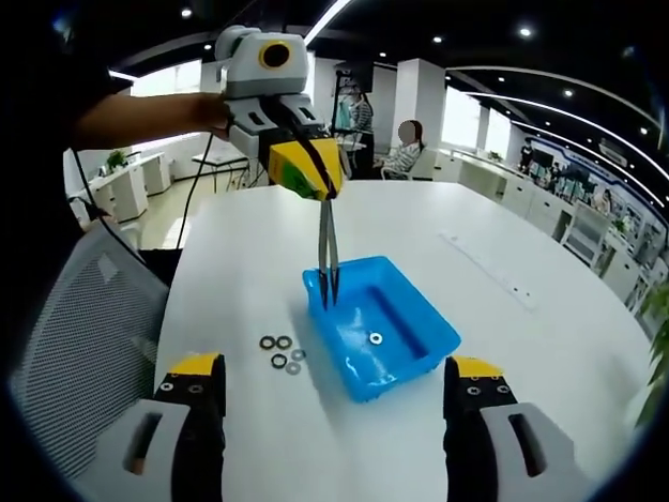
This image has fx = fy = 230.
Query: What depth does the camera see the point at (480, 371) at? No need to be exact. Answer in a sentence.
Result: The camera is 8 cm from the point at (480, 371).
Query: What's the camera's distance to the point at (186, 292)? No need to be exact. Answer in a sentence.
Result: Its depth is about 30 cm.
Query: Check the photo: how much farther is the point at (183, 153) than the point at (501, 339)? No need to be exact. Tell me briefly.
Result: by 303 cm
Query: What distance separates the point at (365, 132) from the camera? No need to be exact. Tell me briefly.
Result: Depth: 189 cm.
Query: If you measured straight from the point at (501, 339) to the point at (171, 196) with a ruler, what would you get? No need to be exact. Tell me briefly.
Result: Somewhere around 404 cm.
Query: closer one? the point at (171, 196) / the point at (493, 346)
Answer in a sentence.
Result: The point at (493, 346) is in front.
